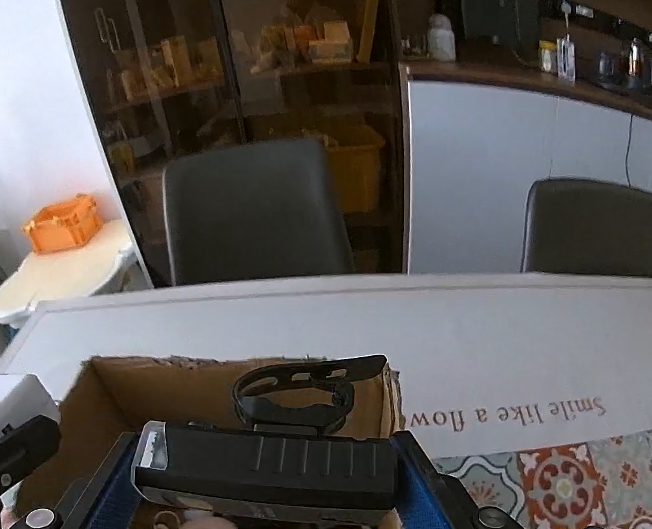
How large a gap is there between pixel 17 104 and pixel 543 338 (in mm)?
1856

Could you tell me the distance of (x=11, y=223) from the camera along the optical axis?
1.470 metres

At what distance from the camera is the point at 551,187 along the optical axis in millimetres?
556

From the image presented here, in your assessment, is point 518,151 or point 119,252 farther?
point 119,252

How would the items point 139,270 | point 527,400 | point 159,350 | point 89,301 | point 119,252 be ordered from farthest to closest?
point 139,270
point 119,252
point 89,301
point 159,350
point 527,400

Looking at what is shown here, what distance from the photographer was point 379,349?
1.523 feet

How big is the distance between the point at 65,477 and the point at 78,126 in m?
1.492

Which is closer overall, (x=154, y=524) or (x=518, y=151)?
(x=154, y=524)

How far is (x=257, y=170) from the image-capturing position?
0.838m

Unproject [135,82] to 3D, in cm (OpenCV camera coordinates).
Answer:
(-51.6, -55.1, 97.4)

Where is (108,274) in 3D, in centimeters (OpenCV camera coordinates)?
(-68.0, 1.3, 112.9)

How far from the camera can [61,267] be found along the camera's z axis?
1218mm

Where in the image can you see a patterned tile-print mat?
(616, 511)

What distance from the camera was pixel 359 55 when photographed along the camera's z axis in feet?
3.074

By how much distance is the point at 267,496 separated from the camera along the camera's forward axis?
85mm

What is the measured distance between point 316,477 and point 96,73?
121.6 centimetres

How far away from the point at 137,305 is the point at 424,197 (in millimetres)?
720

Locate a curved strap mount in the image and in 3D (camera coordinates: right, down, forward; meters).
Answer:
[293,416], at (-0.008, 0.041, 0.103)

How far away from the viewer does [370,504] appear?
0.085m
